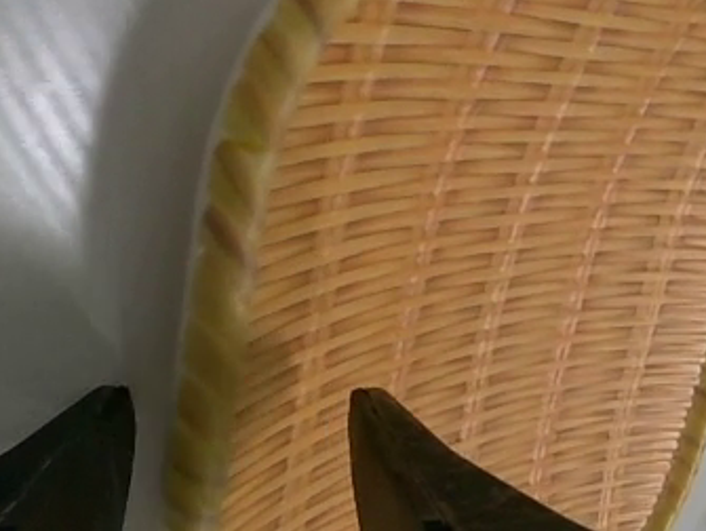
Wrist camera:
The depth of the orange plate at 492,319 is 19.7 cm.
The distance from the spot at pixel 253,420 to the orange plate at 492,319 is 7.2 cm.
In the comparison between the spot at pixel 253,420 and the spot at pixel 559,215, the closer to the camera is the spot at pixel 253,420.
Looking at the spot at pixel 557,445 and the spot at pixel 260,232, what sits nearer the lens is the spot at pixel 260,232.
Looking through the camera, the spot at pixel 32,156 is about 12.3 cm away.
